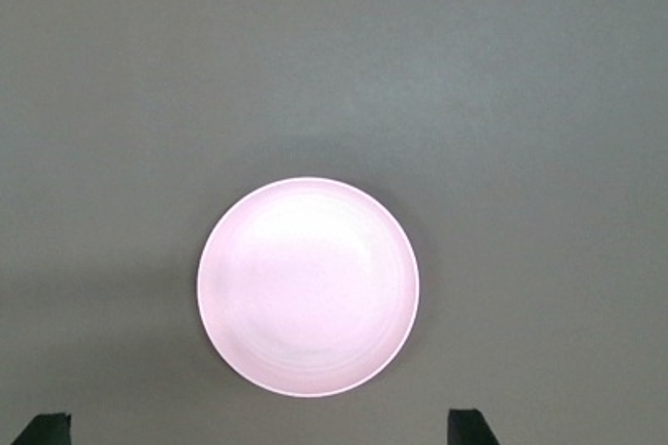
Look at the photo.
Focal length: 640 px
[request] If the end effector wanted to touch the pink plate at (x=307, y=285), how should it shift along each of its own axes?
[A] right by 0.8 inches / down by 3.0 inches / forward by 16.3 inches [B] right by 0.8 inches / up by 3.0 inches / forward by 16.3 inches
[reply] A
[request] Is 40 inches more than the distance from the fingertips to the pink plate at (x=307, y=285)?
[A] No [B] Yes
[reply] B
